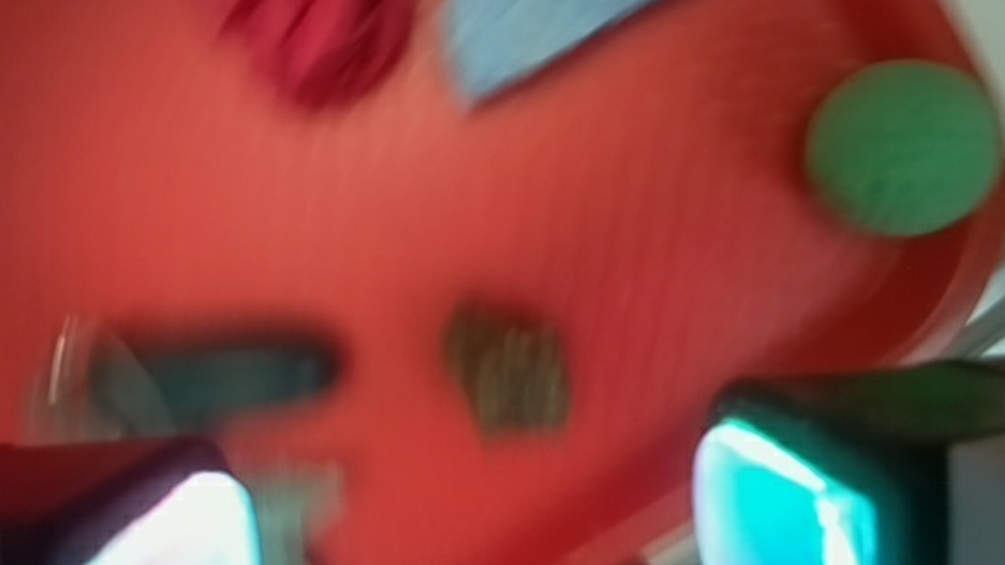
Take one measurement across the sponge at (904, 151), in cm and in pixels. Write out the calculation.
Physical size ≈ 4.0 cm
Endpoints: (904, 61), (904, 235)
Size in pixels = 235 - 61 = 174 px
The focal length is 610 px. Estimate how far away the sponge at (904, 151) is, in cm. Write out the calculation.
Distance from the camera = focal length × physical size / size in pixels = 610 × 4.0 / 174 = 14.0 cm
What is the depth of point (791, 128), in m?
0.154
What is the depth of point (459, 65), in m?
0.152
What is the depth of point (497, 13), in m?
0.143
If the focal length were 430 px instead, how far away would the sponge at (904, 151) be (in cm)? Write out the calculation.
Distance from the camera = focal length × physical size / size in pixels = 430 × 4.0 / 174 = 9.9 cm
